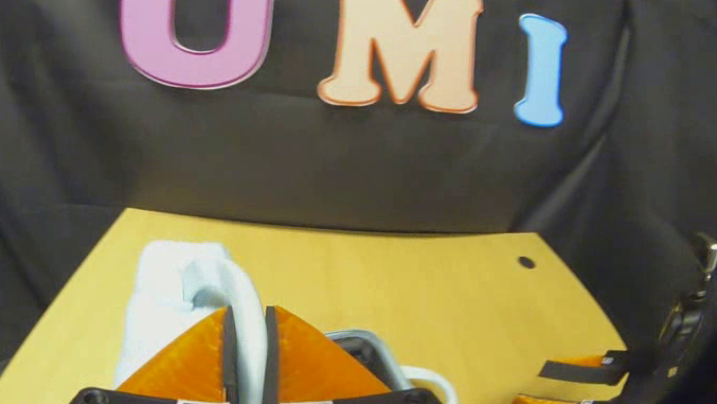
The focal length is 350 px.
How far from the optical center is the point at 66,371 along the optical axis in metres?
0.275

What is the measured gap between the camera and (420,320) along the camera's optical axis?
56.6 cm

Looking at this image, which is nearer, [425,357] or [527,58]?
[425,357]

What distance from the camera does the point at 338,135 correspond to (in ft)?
2.023

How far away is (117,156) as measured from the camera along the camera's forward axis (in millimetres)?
548

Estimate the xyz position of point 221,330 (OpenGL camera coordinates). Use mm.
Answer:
(-46, -55, -109)

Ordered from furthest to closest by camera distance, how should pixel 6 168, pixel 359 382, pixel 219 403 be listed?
pixel 6 168 → pixel 359 382 → pixel 219 403

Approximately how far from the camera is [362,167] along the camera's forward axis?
2.196 feet

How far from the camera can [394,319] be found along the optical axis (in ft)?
1.829

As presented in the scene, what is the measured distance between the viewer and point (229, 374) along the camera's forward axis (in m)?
0.083

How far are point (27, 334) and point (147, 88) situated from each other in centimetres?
88.1

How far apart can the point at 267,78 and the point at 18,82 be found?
53.7 centimetres

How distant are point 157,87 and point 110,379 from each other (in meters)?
0.545

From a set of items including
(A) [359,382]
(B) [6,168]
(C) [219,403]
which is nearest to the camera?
(C) [219,403]

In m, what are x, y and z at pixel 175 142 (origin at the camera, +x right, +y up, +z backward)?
(-0.339, 0.125, -0.557)

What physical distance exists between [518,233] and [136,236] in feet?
3.151

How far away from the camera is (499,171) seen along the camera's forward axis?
2.483ft

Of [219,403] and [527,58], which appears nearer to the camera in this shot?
[219,403]

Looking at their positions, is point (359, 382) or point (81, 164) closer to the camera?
point (359, 382)

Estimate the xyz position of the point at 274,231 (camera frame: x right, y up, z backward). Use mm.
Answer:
(-177, -74, -709)

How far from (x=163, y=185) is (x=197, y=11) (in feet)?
1.323

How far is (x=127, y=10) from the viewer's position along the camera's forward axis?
1.247 feet

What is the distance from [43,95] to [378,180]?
0.727 m
